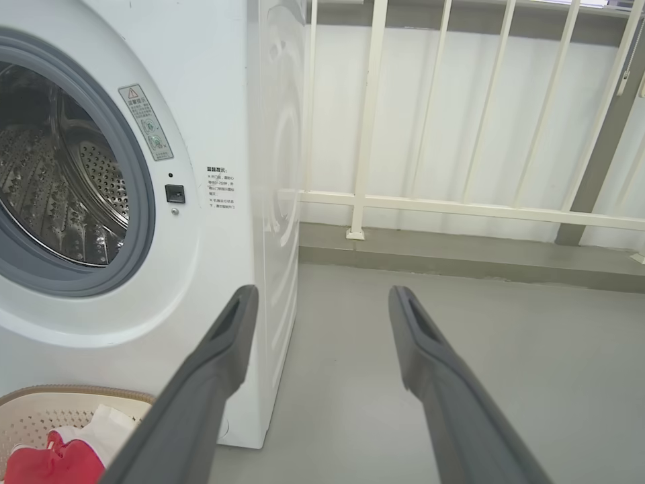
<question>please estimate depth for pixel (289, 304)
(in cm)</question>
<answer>79.8 cm</answer>
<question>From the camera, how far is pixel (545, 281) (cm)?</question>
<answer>125.0 cm</answer>
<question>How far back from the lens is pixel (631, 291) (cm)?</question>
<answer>123.0 cm</answer>
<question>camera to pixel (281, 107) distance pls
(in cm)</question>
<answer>48.8 cm</answer>
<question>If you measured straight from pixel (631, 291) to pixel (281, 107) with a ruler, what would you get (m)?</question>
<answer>1.477 m</answer>
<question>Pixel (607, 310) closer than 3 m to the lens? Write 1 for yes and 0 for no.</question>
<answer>1</answer>
